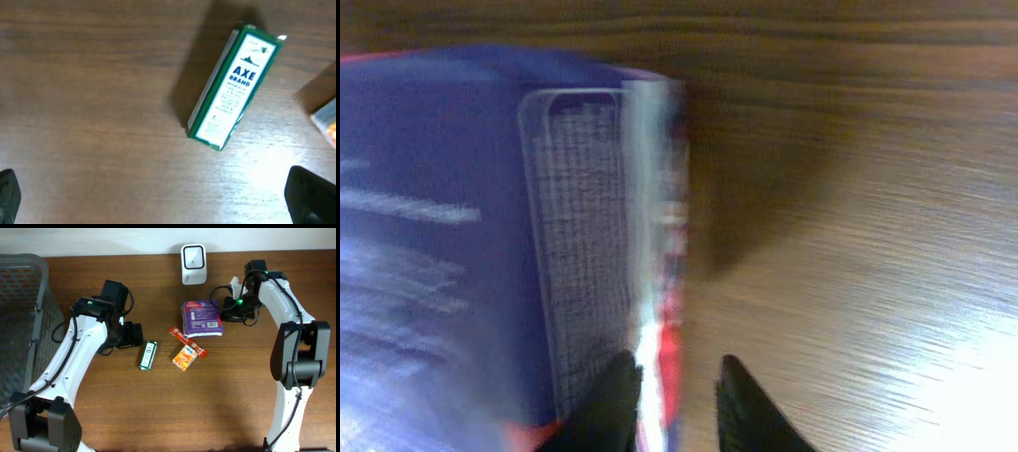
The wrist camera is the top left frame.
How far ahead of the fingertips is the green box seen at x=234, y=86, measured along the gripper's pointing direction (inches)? 4.1 inches more.
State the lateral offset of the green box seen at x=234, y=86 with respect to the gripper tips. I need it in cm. Estimate: 5.8 centimeters right.
